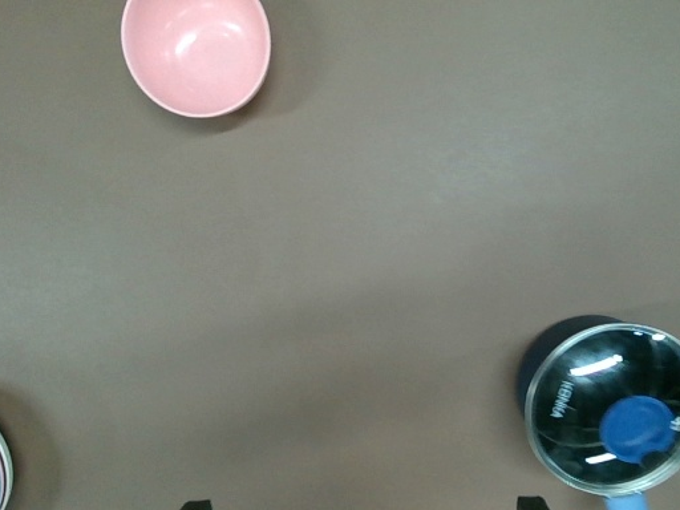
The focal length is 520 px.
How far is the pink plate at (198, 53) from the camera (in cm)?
49.5
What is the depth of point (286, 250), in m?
0.55
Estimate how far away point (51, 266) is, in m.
0.56
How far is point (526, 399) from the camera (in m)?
0.50
